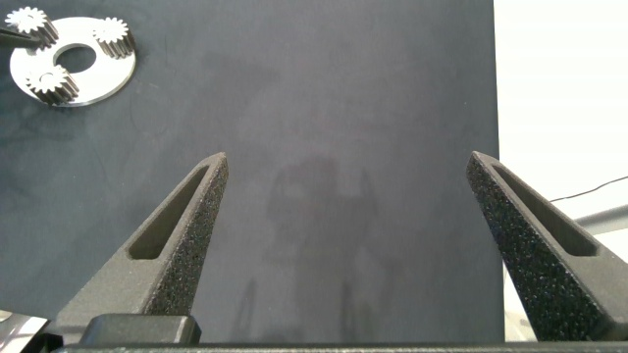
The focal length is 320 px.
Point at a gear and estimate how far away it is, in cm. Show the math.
Position in the image: (112, 34)
Endpoints: (101, 47), (128, 29)
Apparent span = √((128 − 101)² + (47 − 29)²) = 32 px
Actual span ≈ 4.1 cm
Depth = focal length × actual span / apparent span = 320 × 4.1 / 32 = 41.0 cm
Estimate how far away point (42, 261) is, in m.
0.317
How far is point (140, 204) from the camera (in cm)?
34.9
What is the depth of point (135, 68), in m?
0.417
